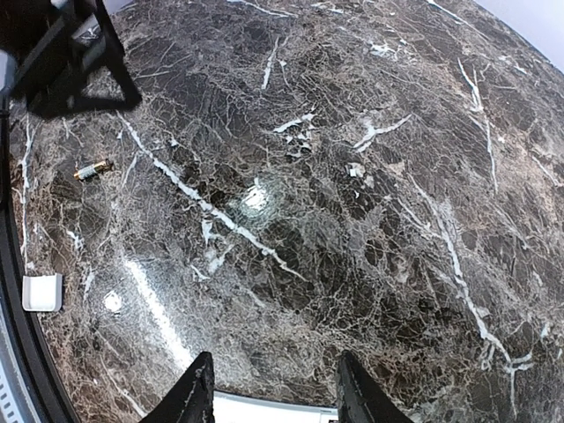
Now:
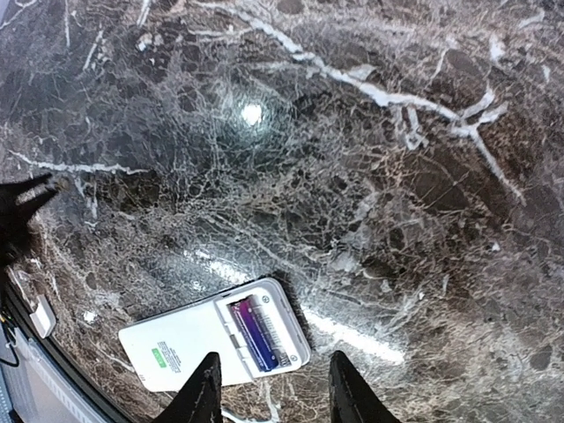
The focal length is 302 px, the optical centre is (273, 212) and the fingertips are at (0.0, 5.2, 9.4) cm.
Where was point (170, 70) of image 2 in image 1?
[369, 217]
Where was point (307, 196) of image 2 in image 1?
[417, 371]
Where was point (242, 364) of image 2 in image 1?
out of view
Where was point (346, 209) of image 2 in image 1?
[433, 388]
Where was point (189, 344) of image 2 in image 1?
out of view
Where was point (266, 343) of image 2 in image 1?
out of view
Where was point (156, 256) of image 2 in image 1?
[267, 350]
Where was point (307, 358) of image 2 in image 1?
out of view
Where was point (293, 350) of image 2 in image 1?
out of view
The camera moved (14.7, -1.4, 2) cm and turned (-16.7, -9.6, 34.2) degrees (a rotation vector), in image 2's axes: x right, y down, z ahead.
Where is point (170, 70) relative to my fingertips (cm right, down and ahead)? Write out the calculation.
Same point in image 1: (369, 217)
Lens distortion: too large to triangulate
Depth ≈ 17.6 cm
Right of the camera ≈ -6.8 cm
Down from the camera ≈ -9.3 cm
From the fingertips = (right, down, depth) - fingertips = (-6.8, -9.3, 17.6) - (0.0, 5.2, 9.4) = (-6.8, -14.5, 8.2) cm
If I closed now, would that point be between the fingertips? no
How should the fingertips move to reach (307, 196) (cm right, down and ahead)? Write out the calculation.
Same point in image 1: (417, 371)
Lens distortion: too large to triangulate
Depth ≈ 15.2 cm
Right of the camera = (x - centre x) × depth / focal length = (307 - 273) × 15.2 / 302 = 1.7 cm
Down from the camera = (y - centre y) × depth / focal length = (196 - 212) × 15.2 / 302 = -0.8 cm
From the fingertips = (right, down, depth) - fingertips = (1.7, -0.8, 15.2) - (0.0, 5.2, 9.4) = (1.7, -6.0, 5.8) cm
If I closed now, would that point be between the fingertips? no
